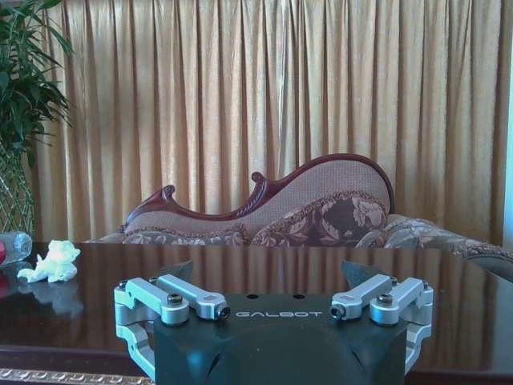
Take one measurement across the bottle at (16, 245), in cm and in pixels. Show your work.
Actual span ≈ 5.9 cm
Opposite edges: (16, 232), (16, 261)
Apparent span = 261 − 232 = 29 px
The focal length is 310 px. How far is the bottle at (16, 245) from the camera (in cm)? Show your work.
Depth = focal length × actual span / apparent span = 310 × 5.9 / 29 = 63.1 cm
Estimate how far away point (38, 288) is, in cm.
49.8
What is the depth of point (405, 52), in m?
2.323
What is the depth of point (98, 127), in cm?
254.4
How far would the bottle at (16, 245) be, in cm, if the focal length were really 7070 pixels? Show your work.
Depth = focal length × actual span / apparent span = 7070 × 5.9 / 29 = 1438.4 cm
